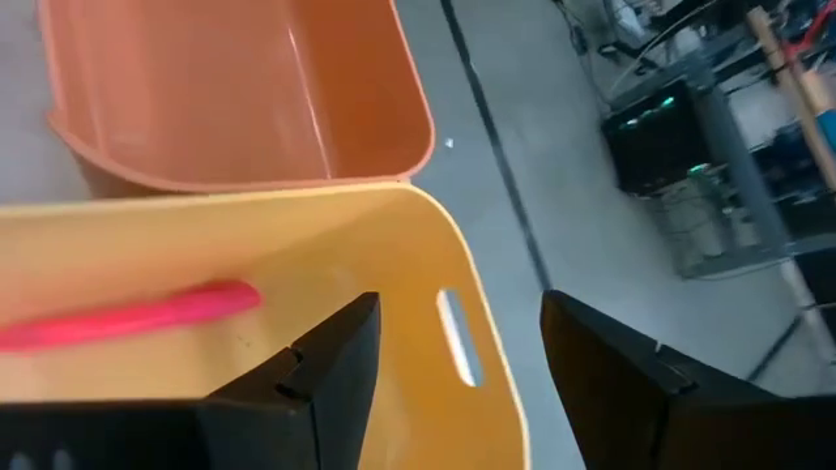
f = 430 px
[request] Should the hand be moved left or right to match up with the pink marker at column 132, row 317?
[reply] Left
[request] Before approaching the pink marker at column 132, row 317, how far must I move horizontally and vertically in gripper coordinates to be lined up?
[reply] Left 5.0 inches; down 1.3 inches
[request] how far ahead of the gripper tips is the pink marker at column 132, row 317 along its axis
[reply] Approx. 1.9 inches
